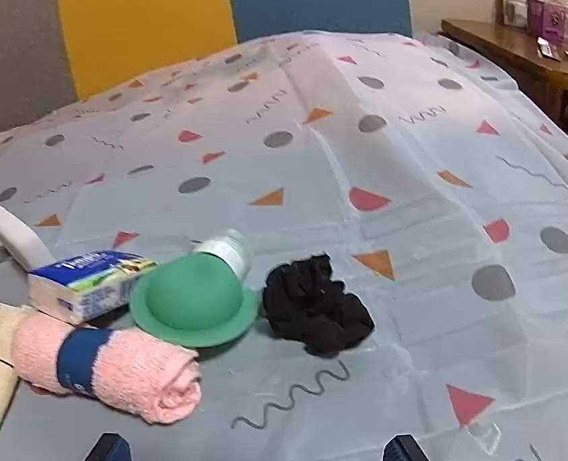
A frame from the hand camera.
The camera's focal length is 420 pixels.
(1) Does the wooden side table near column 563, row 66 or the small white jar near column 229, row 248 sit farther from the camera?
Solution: wooden side table
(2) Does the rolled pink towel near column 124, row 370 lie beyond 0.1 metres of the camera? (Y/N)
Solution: Y
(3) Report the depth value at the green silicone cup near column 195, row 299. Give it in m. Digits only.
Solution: 0.225
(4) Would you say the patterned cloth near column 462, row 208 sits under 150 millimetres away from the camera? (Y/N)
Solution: N
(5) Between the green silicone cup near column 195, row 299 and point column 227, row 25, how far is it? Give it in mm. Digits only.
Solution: 770
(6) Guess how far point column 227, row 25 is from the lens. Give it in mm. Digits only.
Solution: 817
